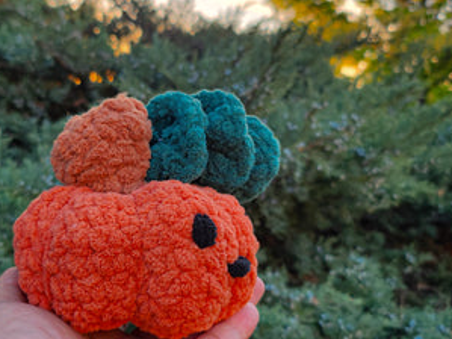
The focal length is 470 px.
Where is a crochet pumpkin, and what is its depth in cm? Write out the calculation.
Position in the image: (147, 215)
Endpoints: (50, 309), (256, 118)
Span in pixels = √((256 - 50)² + (309 - 118)²) = 281 px
Real span ≈ 11.0 cm
Distance from the camera = focal length · real span / span in pixels = 470 · 11.0 / 281 = 18.4 cm
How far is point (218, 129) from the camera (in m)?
0.197
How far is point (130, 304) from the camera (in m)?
0.180
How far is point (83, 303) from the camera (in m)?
0.173
